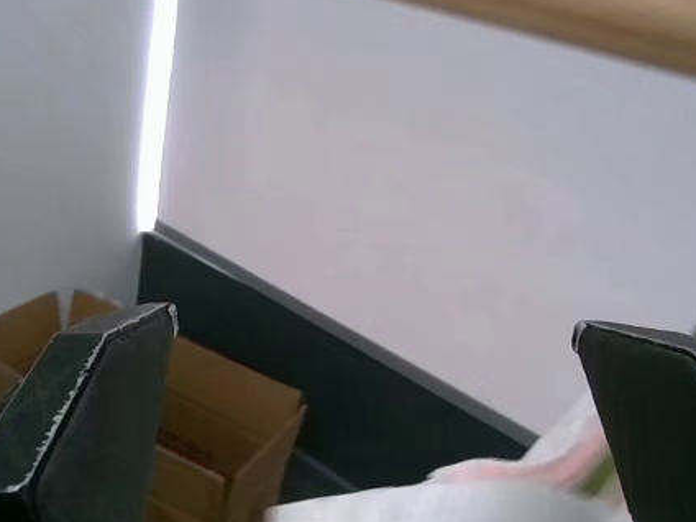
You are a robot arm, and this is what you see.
depth order the spot at column 56, row 391 vs the spot at column 637, row 511 - farther = spot at column 637, row 511
depth to the spot at column 132, row 488 (m) = 0.08
the spot at column 23, row 391 depth from viewpoint (m) = 0.07
